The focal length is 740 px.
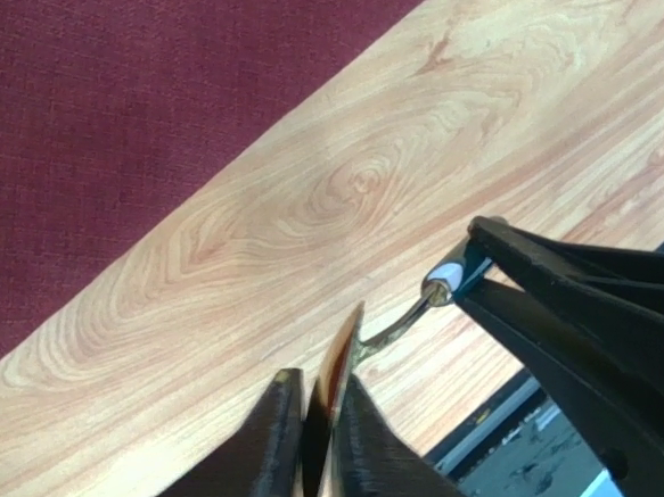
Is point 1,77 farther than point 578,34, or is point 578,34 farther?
point 578,34

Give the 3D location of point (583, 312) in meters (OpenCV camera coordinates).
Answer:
(0.069, 0.018, 0.204)

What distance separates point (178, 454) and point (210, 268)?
0.240ft

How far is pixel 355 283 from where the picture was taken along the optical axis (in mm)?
324

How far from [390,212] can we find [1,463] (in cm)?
18.5

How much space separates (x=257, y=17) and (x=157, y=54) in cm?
3.9

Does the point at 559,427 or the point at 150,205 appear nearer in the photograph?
the point at 150,205

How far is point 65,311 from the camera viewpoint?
233 millimetres

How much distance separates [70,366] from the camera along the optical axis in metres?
0.24

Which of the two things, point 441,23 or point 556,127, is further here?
point 556,127

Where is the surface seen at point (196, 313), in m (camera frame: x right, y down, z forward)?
(-0.049, 0.024, 0.267)

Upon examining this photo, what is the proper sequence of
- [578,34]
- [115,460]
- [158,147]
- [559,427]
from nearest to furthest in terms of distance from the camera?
[158,147], [115,460], [578,34], [559,427]

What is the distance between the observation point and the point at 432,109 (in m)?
0.33

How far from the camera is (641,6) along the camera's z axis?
439 millimetres

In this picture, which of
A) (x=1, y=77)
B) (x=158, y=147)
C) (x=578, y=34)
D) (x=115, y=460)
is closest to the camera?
(x=1, y=77)

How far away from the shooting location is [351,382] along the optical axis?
5.25 inches

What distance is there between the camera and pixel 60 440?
0.24 metres

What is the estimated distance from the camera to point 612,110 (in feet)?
1.47

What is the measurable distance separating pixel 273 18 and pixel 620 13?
10.00 inches

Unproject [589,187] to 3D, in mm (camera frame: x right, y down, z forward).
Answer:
(154, -36, 449)

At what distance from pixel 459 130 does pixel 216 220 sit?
13.8 cm

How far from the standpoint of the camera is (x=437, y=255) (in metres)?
0.36

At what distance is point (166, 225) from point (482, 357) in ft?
0.74
